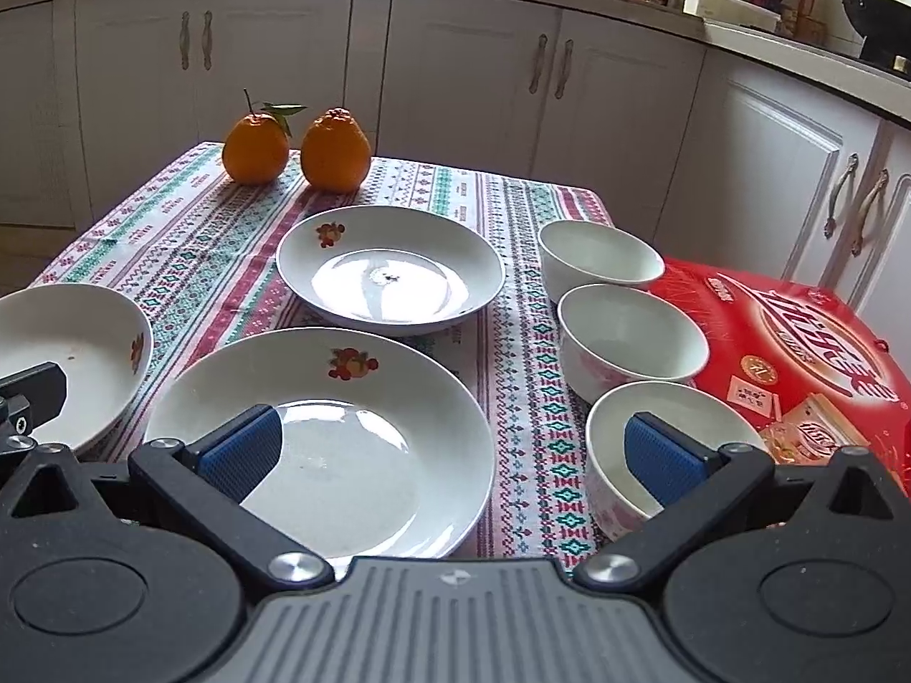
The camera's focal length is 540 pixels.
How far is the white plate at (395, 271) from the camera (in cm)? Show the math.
Actual size: about 17.7 cm
Edges: (278, 248), (498, 292)
Apparent size = sqrt((498 - 278)^2 + (292 - 248)^2) = 224 px
Distance = focal length * actual size / apparent size = 540 * 17.7 / 224 = 42.7 cm
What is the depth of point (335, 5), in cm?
104.4
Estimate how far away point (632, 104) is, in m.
1.19
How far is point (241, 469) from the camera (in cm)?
10.6
